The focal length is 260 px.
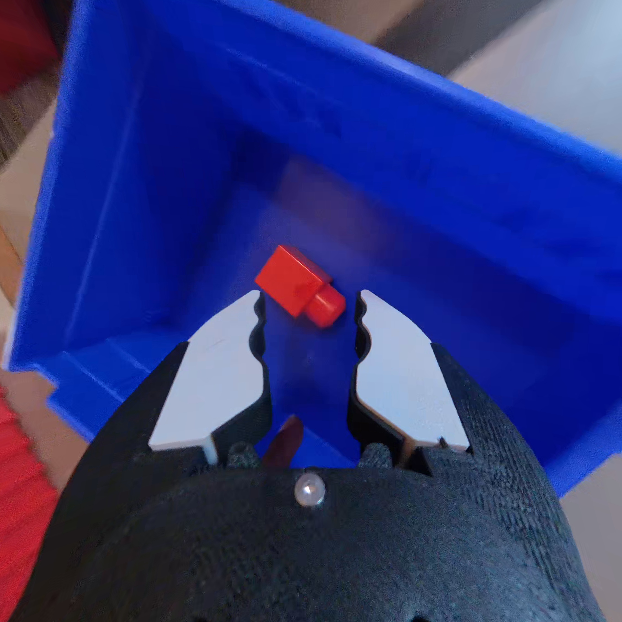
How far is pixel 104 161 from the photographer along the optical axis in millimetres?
135

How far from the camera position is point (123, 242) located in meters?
0.166

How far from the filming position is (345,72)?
0.089m

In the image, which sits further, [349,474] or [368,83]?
[368,83]

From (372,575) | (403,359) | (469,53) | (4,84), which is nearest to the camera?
(372,575)

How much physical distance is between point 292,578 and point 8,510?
39.1 cm

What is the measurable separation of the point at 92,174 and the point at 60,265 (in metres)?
0.053

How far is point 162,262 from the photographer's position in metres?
0.201

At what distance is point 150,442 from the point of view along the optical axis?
6.2 centimetres

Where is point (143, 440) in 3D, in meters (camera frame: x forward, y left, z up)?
(0.062, 0.039, -0.031)

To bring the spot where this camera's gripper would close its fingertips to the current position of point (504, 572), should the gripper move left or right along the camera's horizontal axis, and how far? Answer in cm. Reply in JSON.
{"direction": "right", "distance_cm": 3.0}

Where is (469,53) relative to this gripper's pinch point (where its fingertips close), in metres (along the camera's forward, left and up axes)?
(0.008, -0.093, 0.142)

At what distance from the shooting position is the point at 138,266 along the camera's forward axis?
0.185m

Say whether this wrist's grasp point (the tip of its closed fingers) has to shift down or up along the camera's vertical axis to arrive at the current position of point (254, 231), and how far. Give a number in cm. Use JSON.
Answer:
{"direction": "up", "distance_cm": 5.4}

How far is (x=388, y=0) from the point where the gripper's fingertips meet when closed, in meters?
0.187

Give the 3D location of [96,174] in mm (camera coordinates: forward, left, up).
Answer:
(135, 111, 70)

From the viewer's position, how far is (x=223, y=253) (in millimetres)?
216

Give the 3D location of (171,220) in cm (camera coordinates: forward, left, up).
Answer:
(18.7, 10.0, 6.5)

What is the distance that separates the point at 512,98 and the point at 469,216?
0.279 feet

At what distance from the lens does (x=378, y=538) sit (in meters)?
0.044

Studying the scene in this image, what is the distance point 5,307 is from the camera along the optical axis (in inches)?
10.28

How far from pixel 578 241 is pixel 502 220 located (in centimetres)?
2.8

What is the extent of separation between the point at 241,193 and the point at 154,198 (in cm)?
6.1

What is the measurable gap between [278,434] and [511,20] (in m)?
0.289

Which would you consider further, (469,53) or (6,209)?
(6,209)

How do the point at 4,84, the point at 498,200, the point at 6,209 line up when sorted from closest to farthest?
the point at 498,200 < the point at 6,209 < the point at 4,84

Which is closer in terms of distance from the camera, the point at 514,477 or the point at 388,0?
the point at 514,477
